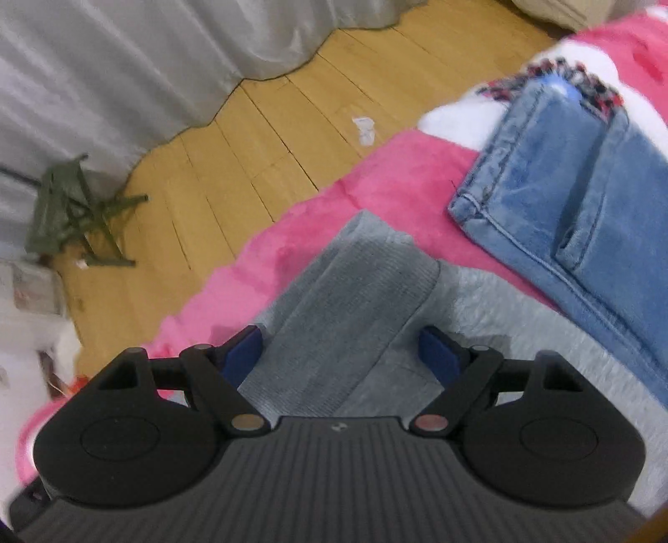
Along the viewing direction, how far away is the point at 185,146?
Maybe 0.805 m.

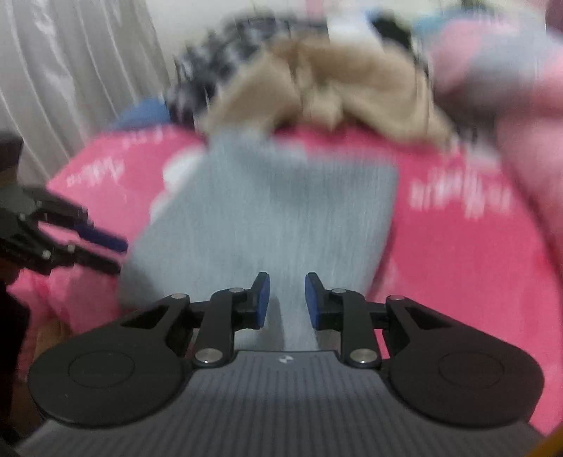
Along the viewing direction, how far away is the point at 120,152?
Maybe 0.432 m.

